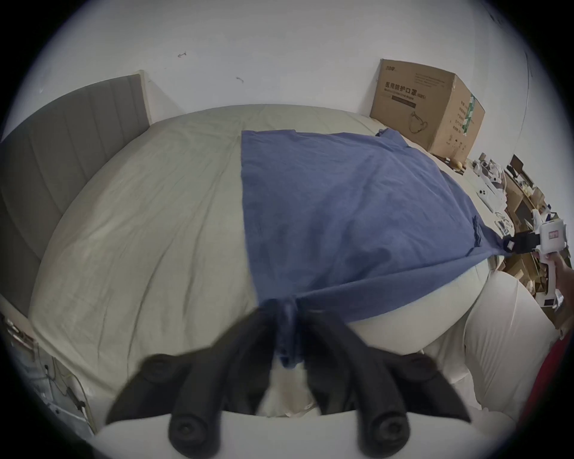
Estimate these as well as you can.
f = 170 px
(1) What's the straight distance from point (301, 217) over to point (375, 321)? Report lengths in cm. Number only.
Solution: 14.4
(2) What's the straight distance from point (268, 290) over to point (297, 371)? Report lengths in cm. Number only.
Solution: 7.6
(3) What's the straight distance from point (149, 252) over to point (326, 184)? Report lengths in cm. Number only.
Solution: 26.6
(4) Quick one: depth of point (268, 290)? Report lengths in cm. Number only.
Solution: 14.6
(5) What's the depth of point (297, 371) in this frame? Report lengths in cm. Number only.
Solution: 10.4
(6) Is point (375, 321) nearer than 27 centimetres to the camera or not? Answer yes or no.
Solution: Yes
